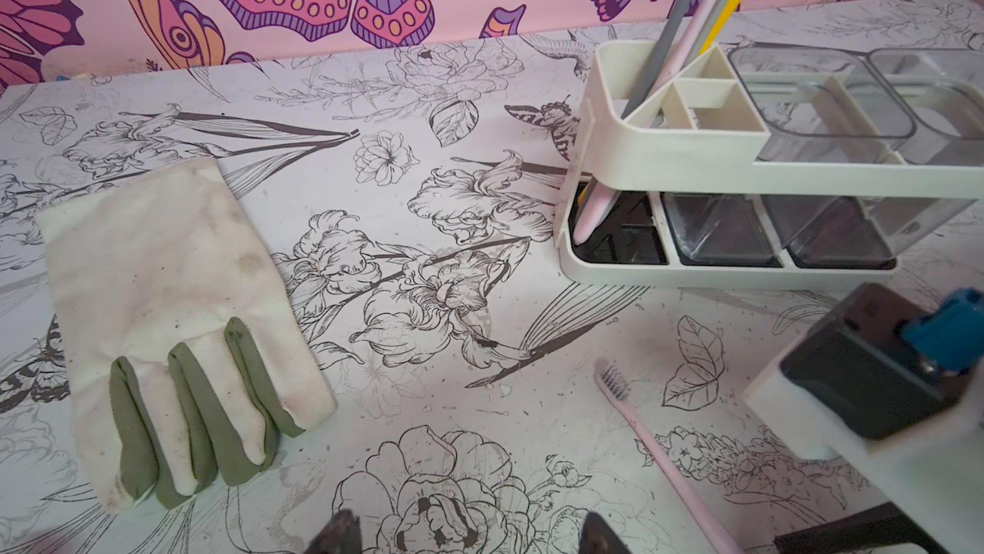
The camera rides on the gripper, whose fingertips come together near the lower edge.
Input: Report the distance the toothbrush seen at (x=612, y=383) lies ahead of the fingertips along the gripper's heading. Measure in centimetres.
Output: About 13.4 cm.
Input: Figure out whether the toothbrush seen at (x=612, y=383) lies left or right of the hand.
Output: From what I can see, right.
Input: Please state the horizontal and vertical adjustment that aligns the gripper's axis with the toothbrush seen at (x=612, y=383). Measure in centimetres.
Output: Shift 8.7 cm to the right and 5.9 cm down.
